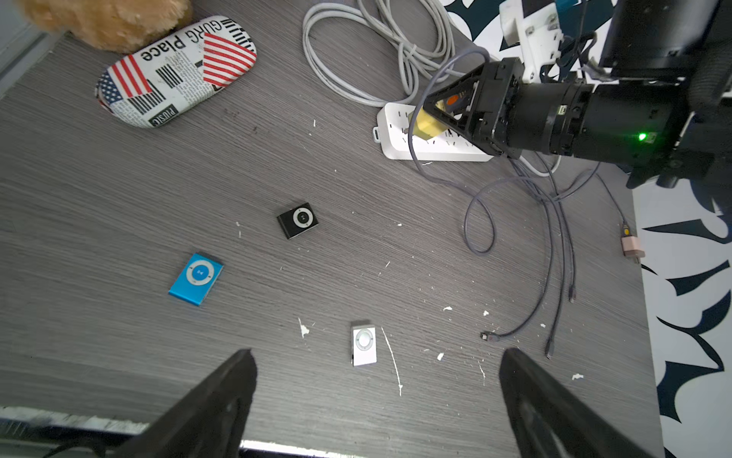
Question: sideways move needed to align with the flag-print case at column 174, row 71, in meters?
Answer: left: 0.199

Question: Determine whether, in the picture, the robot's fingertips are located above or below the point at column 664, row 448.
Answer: above

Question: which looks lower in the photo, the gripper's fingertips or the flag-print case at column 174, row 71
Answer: the gripper's fingertips

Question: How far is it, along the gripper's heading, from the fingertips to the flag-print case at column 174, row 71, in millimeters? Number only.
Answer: 230

